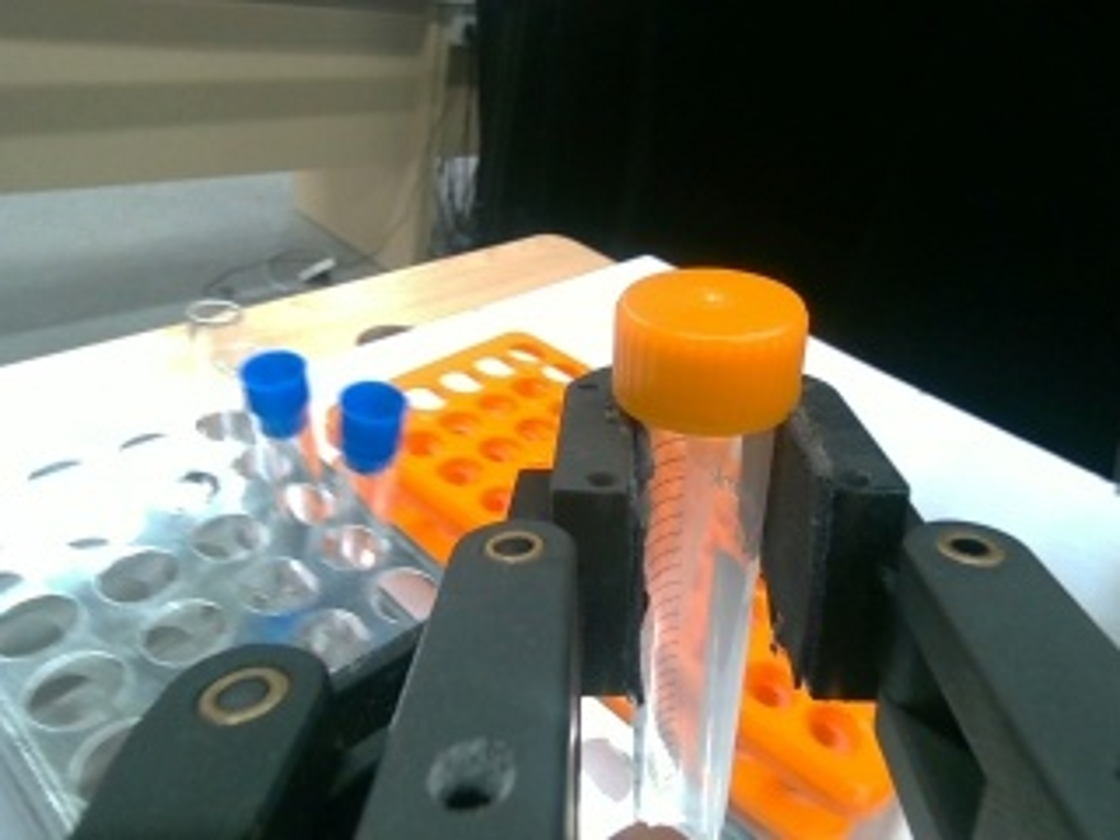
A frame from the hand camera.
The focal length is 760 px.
Operator: If the blue cap at [372, 404] is handed over to where the orange-capped tube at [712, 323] sits, which way does it travel in the image, right or left?
Robot: Right
Operator: If something is placed just right of the blue cap at [372, 404] in the picture, is it on the side of the blue cap at [372, 404] that faces the orange-capped tube?
Robot: Yes
Operator: Is it true that the blue cap at [372, 404] is closer to the camera than the orange-capped tube?
Robot: No
